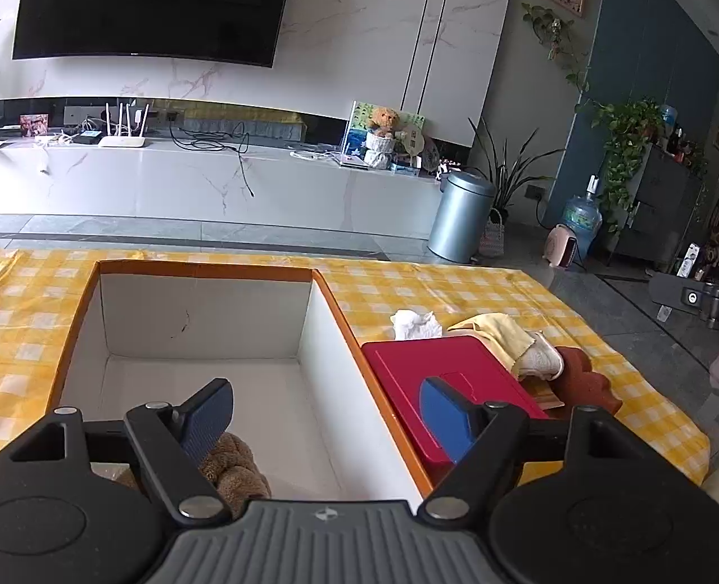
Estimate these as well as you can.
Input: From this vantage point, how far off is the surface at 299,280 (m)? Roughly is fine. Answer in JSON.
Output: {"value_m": 0.39}
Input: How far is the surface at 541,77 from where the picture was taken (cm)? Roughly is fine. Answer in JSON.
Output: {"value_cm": 212}
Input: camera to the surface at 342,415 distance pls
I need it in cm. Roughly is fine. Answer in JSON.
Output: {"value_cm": 32}
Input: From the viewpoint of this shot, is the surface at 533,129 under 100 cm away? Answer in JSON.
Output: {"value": false}
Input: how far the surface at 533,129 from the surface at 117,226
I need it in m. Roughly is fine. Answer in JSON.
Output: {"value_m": 2.32}
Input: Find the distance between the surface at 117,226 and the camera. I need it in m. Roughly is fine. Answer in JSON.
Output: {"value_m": 1.46}
